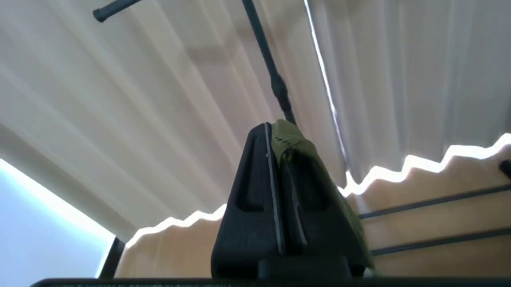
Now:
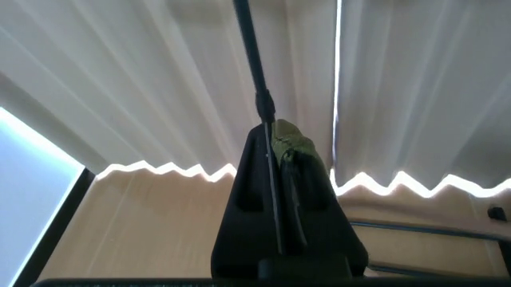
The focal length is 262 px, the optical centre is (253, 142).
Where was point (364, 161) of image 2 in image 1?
[372, 155]
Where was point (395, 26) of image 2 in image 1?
[355, 26]
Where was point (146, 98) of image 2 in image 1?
[170, 143]
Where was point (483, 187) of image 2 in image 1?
[484, 147]
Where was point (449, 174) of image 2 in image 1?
[451, 145]
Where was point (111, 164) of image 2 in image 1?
[139, 229]
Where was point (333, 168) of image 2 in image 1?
[348, 168]
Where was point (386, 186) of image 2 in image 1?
[399, 171]
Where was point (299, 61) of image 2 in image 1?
[292, 74]
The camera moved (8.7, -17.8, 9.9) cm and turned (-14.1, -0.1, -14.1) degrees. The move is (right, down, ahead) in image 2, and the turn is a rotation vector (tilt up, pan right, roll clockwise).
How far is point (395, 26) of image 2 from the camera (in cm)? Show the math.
Same point in image 1: (355, 26)
Lens distortion: small
Without the rotation = (355, 26) rotated by (14.1, 0.1, 14.1) degrees = (408, -27)
Parallax in y = -27 − 26 = -53 px
Pixels from centre = -27 − 142 = -169 px
Depth = (focal length × move down − pixels from centre × move ahead) / parallax = (262 × (-17.8) − (-169) × 9.9) / (-53) = (-4663.6 − (-1673.1)) / (-53) = -2990.5 / (-53) = 56.4 cm
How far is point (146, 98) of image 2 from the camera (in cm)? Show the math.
Same point in image 1: (170, 143)
Lens distortion: small
Without the rotation = (170, 143) rotated by (14.1, 0.1, 14.1) degrees = (178, 57)
Parallax in y = 57 − 98 = -41 px
Pixels from centre = 57 − 142 = -85 px
Depth = (focal length × move down − pixels from centre × move ahead) / parallax = (262 × (-17.8) − (-85) × 9.9) / (-41) = (-4663.6 − (-841.5)) / (-41) = -3822.1 / (-41) = 93.2 cm
